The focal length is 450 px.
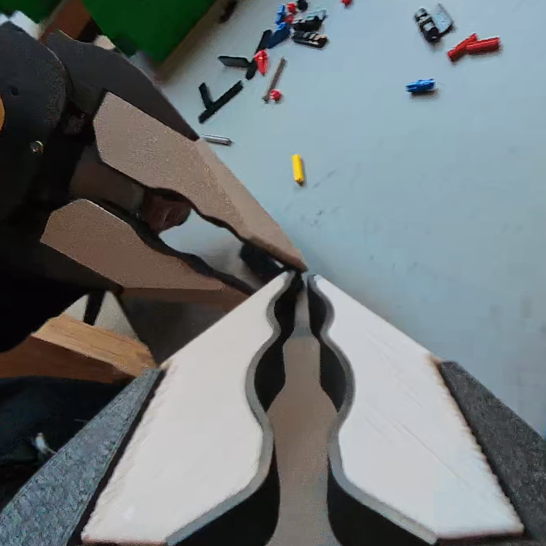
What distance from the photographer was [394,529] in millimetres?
61

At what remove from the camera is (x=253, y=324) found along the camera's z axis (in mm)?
109

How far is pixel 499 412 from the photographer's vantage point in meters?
0.079

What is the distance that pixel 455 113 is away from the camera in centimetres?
22.1

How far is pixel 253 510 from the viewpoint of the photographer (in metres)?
0.066

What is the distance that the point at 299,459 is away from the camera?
181 mm

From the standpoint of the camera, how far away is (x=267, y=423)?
79 mm

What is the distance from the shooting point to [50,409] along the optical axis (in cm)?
26.2

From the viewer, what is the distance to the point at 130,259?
0.186m
